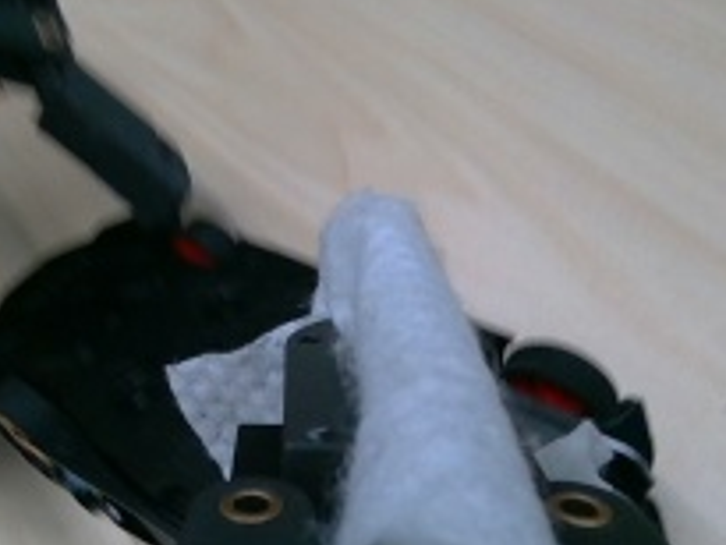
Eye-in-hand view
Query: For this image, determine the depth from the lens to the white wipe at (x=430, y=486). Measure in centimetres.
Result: About 7.1 cm
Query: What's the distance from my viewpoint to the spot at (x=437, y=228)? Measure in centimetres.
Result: About 21.2 cm
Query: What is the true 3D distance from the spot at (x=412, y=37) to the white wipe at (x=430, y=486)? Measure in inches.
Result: About 8.7 in
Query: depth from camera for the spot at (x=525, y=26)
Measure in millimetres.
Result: About 265 mm
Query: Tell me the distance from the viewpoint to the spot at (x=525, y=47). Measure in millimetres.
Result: About 257 mm
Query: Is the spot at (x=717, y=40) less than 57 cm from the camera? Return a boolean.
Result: True
